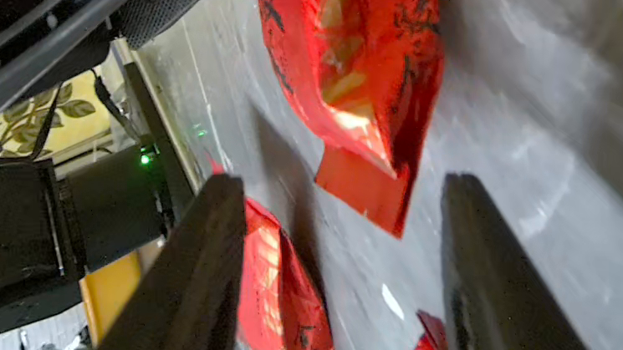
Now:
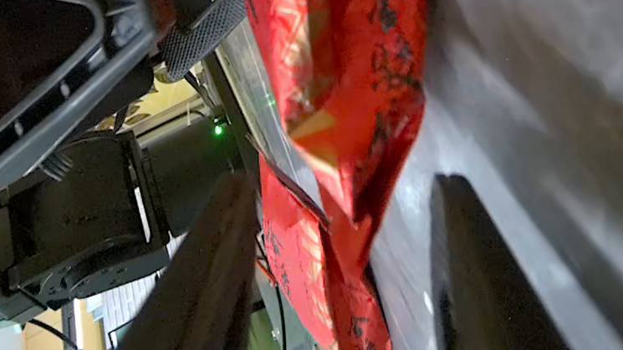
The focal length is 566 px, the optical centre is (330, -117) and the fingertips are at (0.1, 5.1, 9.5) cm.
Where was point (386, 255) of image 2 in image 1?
[340, 255]
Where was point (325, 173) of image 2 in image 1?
[353, 129]
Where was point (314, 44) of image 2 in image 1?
[343, 5]
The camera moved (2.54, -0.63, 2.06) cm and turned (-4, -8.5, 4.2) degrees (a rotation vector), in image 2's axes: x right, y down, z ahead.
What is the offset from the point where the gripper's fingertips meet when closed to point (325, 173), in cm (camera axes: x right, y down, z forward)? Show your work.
In image 1: (353, 129)
Lens distortion: small
With the camera's turn undone = (353, 129) rotated by (4, 8.5, -4.2) degrees = (453, 82)
Shift in x = 453 - 325 = 128 px
Pixels from centre = 453 - 330 = 123 px
Depth = (focal length * move right - pixels from centre * move ahead) / shift = (566 * 2.54 - 123 * 2.06) / 128 = (1437.64 - 253.38) / 128 = 1184.26 / 128 = 9.3 cm
Right of the camera ~ -0.1 cm
Down from the camera ~ 4.5 cm
From the fingertips = (right, down, depth) - fingertips = (-0.1, 4.5, 9.3) - (0.1, 5.1, 9.5) = (-0.2, -0.6, -0.2) cm
Between the fingers? yes
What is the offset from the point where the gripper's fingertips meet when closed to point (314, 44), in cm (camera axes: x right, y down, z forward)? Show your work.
In image 1: (343, 5)
Lens distortion: small
With the camera's turn undone = (343, 5) rotated by (4, 8.5, -4.2) degrees = (435, -39)
Shift in x = 435 - 314 = 121 px
Pixels from centre = 435 - 330 = 105 px
Depth = (focal length * move right - pixels from centre * move ahead) / shift = (566 * 2.54 - 105 * 2.06) / 121 = (1437.64 - 216.3) / 121 = 1221.34 / 121 = 10.1 cm
Right of the camera ~ -0.3 cm
Down from the camera ~ 2.7 cm
From the fingertips = (right, down, depth) - fingertips = (-0.3, 2.7, 10.1) - (0.1, 5.1, 9.5) = (-0.4, -2.4, 0.6) cm
Between the fingers? no
